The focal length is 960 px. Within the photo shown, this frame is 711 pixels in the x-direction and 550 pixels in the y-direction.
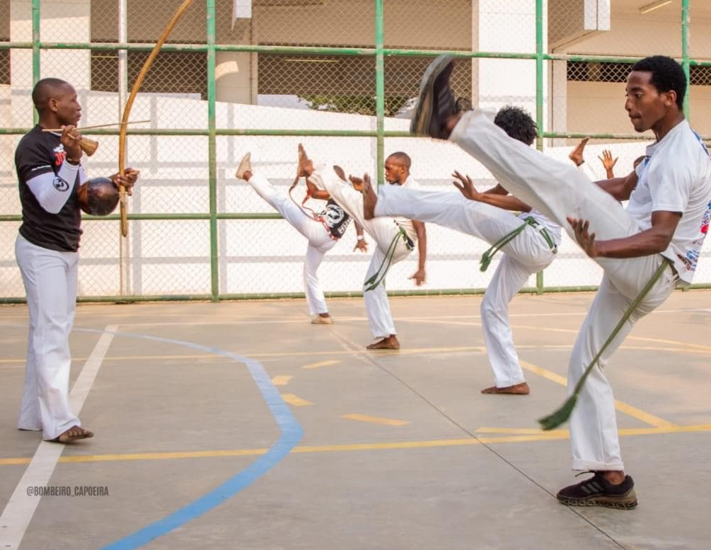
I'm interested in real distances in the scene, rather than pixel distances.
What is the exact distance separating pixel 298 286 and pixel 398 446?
943 centimetres

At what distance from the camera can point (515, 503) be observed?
4.19 metres

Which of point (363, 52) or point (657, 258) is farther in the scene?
point (363, 52)

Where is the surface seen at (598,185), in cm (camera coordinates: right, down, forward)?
(121, -44, 475)

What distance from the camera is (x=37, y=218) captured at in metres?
5.42

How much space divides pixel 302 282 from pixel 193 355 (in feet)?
19.8

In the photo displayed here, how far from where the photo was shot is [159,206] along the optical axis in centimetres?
1431

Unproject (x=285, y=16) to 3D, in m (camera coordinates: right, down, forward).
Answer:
(-1.40, -5.15, 19.09)

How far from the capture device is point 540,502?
4.22 metres

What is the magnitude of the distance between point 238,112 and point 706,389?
937cm

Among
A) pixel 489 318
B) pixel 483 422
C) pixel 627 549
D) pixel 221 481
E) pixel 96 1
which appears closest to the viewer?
pixel 627 549

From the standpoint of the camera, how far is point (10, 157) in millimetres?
13969

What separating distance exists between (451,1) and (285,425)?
49.8 feet

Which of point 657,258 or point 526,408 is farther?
point 526,408

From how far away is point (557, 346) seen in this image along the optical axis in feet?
30.0

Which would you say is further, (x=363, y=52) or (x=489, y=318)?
(x=363, y=52)

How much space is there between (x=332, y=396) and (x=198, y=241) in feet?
26.2

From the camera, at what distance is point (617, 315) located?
4.31 meters

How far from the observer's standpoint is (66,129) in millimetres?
5183

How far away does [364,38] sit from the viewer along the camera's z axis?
19472 mm

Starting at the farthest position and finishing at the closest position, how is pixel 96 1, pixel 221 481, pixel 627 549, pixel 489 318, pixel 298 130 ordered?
pixel 96 1, pixel 298 130, pixel 489 318, pixel 221 481, pixel 627 549

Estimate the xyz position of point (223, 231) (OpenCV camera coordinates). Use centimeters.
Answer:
(-199, -66, 1445)

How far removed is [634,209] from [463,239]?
10.9 m
